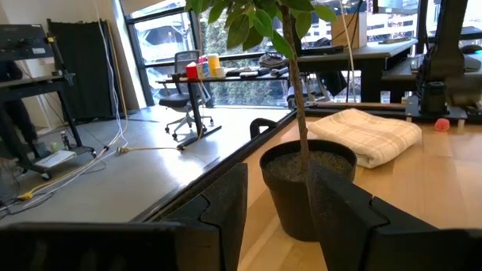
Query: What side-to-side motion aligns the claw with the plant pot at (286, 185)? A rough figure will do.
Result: Roughly 2 cm to the right for the plant pot at (286, 185).
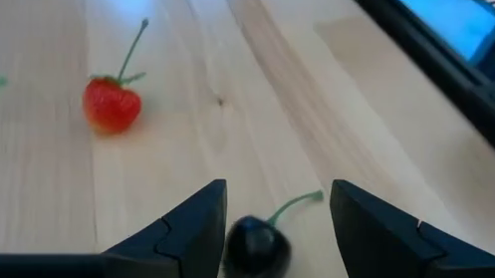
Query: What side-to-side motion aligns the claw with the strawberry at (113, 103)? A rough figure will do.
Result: Roughly 8 cm to the left for the strawberry at (113, 103).
